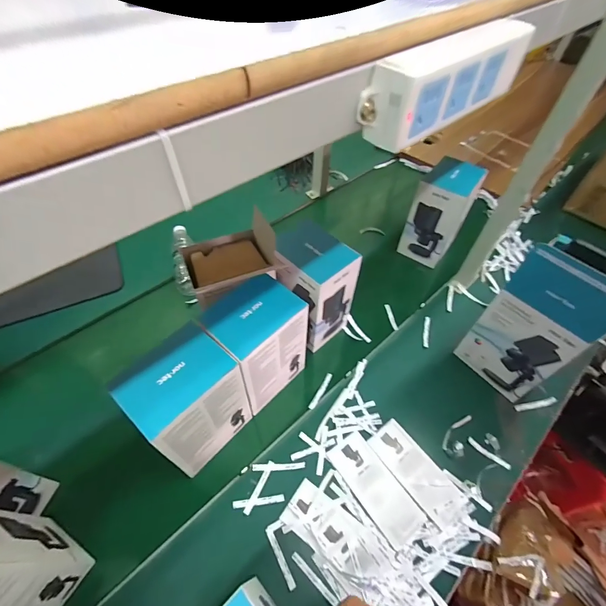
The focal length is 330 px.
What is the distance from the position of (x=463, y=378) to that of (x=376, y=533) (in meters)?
0.36

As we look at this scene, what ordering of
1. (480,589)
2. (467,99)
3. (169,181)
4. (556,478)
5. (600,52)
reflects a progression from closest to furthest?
(169,181) < (467,99) < (600,52) < (480,589) < (556,478)

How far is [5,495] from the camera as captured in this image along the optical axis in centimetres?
48.7

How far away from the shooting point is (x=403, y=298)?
1027 millimetres

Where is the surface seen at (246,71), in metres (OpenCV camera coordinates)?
(-0.027, -0.109, 0.157)

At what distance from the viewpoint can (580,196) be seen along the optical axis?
1.05 meters

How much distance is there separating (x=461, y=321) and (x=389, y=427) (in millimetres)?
337

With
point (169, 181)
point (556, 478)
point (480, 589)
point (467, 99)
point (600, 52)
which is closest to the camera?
point (169, 181)

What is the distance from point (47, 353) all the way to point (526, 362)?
101.8 cm

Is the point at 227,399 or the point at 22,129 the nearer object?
the point at 22,129

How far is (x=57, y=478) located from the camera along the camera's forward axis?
1.927ft

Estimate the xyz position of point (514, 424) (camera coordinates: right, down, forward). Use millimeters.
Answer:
(428, 245, 673)

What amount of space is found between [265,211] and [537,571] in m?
1.16

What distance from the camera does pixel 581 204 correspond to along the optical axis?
1.06 m

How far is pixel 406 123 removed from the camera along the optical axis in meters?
0.22

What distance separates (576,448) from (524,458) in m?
0.43

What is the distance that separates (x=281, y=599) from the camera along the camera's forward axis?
19.74 inches

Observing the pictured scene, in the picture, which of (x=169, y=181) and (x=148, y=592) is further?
(x=148, y=592)

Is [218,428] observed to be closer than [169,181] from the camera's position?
No

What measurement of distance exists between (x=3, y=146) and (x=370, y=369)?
73.0 centimetres

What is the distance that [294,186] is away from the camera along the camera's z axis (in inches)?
45.84

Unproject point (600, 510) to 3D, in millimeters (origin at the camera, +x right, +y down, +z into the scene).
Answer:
(1002, 699, 1124)

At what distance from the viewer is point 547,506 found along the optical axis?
77.1 cm
